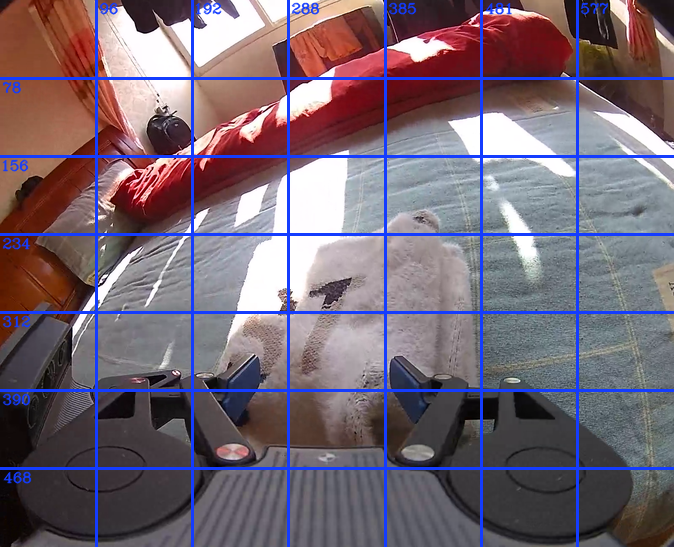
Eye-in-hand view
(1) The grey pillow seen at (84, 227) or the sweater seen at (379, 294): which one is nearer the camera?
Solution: the sweater
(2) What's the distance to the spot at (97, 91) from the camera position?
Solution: 114.3 cm
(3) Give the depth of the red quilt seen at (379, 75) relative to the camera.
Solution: 66.3 cm
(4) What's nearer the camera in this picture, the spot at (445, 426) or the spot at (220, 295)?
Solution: the spot at (445, 426)
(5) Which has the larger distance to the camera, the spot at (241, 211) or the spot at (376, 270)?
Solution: the spot at (241, 211)
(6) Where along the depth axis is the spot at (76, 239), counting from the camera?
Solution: 99.8 cm
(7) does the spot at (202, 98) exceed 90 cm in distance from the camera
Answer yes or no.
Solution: yes
